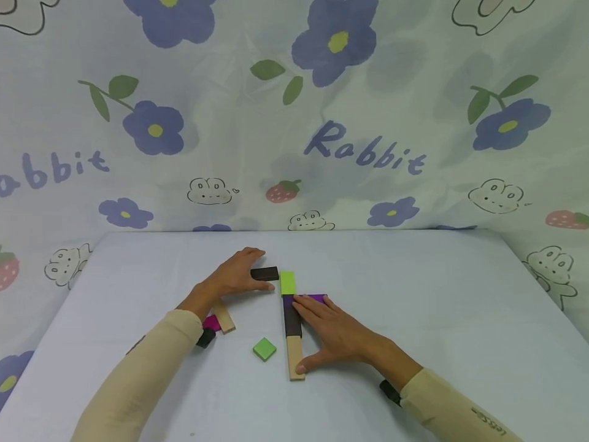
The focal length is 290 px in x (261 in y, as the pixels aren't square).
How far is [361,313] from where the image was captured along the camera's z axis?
55.0 centimetres

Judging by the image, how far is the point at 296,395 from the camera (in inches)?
17.99

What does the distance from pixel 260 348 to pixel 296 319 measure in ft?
0.296

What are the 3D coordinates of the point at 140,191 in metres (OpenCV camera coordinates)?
(-0.327, -0.069, 0.583)

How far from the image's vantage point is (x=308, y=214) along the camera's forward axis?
68.7cm

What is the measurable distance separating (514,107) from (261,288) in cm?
56.6

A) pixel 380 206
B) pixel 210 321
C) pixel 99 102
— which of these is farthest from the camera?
pixel 380 206

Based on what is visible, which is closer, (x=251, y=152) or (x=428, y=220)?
(x=251, y=152)

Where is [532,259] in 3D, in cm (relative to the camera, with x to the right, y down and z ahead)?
(54.0, 9.8, 70.0)

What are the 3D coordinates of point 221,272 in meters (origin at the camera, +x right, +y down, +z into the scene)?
(-0.139, 0.109, 0.538)

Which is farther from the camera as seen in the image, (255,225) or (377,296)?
(255,225)

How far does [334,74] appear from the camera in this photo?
0.425m

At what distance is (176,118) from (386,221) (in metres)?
0.539

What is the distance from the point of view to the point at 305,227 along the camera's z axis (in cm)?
72.8

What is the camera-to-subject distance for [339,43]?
39.2cm

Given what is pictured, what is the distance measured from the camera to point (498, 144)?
57.4 cm

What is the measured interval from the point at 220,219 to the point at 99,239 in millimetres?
303

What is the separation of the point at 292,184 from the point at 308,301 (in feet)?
0.857

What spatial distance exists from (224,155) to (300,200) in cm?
20.7

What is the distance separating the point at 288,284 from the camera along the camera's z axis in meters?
0.594

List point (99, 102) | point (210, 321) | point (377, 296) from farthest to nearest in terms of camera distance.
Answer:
point (377, 296) > point (210, 321) > point (99, 102)

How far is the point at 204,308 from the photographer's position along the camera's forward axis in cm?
45.9

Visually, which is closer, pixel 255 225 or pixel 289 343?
pixel 289 343
